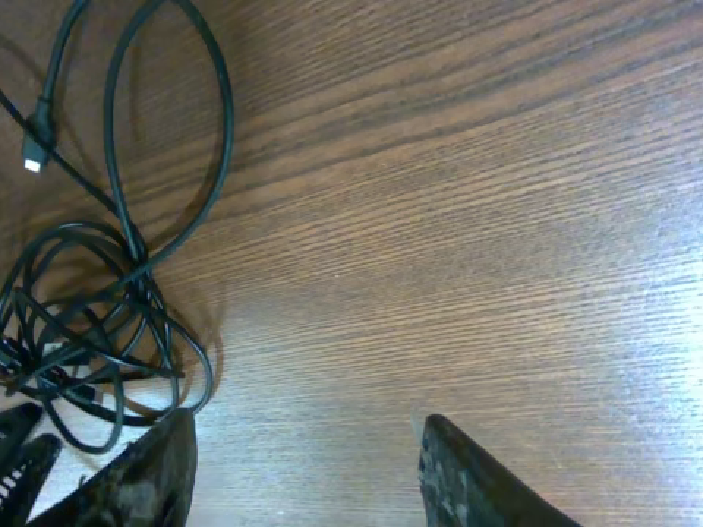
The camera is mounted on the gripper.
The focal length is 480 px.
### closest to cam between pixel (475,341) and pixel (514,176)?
Pixel (514,176) is in front.

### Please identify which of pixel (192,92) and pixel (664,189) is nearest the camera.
Pixel (664,189) is the nearer one.

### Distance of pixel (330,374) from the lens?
Looks like 227 millimeters.

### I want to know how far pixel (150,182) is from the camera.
Looks like 216 millimeters.

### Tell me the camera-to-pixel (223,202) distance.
Around 209 millimeters.

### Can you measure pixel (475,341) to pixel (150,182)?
approx 162 millimeters

